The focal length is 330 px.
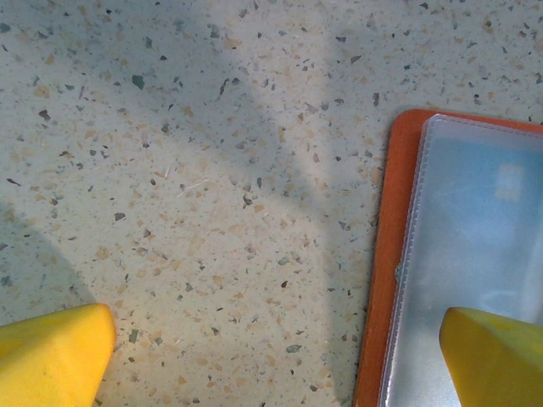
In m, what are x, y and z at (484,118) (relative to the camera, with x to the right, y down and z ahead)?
(0.070, -0.028, 0.108)

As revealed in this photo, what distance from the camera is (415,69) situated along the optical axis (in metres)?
0.11

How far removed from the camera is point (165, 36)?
9.8 cm

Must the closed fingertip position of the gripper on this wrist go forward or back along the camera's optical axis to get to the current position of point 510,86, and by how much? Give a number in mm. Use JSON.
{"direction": "forward", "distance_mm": 17}

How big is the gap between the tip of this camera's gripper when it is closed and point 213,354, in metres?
0.02

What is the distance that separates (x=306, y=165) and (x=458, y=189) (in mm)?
47

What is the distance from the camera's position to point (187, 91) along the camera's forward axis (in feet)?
0.32

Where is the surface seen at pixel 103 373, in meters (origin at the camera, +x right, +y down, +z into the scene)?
(-0.048, 0.049, 0.094)

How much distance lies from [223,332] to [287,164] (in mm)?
54

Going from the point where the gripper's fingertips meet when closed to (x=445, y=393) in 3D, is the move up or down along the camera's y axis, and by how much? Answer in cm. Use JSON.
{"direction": "down", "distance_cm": 2.8}

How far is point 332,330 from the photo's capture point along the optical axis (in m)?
0.10

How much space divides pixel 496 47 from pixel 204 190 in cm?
10.8

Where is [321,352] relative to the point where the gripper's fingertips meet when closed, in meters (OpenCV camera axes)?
(0.014, 0.012, 0.009)

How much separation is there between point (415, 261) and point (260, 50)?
0.08 m

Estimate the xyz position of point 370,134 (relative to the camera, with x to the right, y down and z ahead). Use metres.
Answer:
(0.031, -0.022, 0.105)

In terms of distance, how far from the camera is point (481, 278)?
0.332ft

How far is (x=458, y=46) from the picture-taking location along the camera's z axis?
10.8 cm

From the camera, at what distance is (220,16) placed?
0.327ft

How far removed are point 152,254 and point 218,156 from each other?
0.04 m

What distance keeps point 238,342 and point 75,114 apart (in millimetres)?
82

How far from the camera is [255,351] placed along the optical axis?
99mm

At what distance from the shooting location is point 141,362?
0.10 meters
